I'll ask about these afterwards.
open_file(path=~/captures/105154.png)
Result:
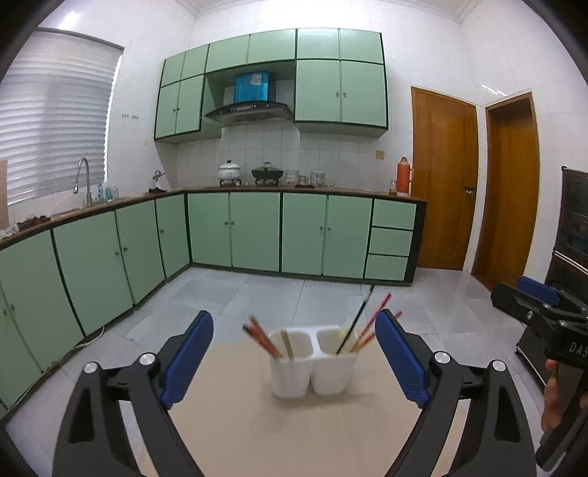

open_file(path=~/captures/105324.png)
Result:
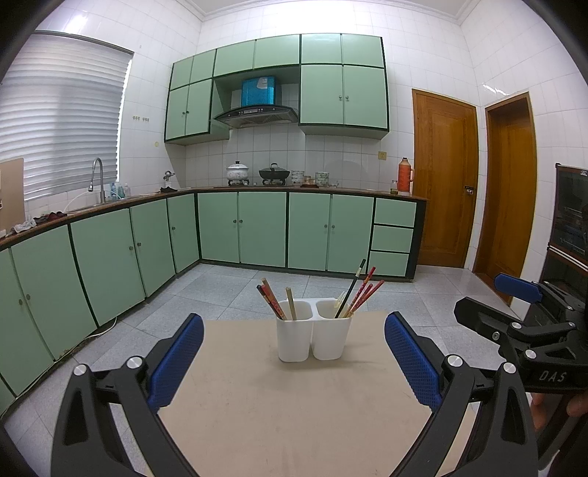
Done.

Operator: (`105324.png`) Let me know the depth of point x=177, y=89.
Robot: 1.79 metres.
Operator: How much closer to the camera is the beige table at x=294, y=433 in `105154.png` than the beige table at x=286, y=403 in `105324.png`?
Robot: 0.06 metres.
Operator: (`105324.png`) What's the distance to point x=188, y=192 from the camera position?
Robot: 1.94 metres.
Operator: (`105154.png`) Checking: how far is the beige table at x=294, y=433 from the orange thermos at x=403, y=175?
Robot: 1.96 metres.
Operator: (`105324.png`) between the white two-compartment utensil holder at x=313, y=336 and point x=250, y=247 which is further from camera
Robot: Point x=250, y=247.
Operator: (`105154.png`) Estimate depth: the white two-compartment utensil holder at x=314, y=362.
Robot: 0.32 metres.
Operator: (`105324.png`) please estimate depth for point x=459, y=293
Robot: 1.65 metres.
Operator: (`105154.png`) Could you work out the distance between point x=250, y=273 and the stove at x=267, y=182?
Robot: 0.87 metres.
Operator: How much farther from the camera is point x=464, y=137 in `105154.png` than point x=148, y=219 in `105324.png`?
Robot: 0.30 metres.
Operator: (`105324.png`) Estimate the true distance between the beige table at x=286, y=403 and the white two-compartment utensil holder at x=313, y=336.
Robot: 0.15 metres.
